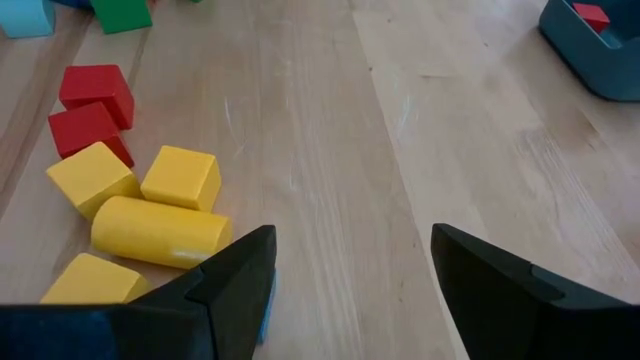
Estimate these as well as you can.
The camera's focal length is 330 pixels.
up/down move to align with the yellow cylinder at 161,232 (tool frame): Down 2.3 cm.
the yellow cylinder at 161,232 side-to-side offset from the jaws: Left 8.9 cm.
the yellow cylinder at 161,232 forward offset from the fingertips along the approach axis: 4.2 cm.
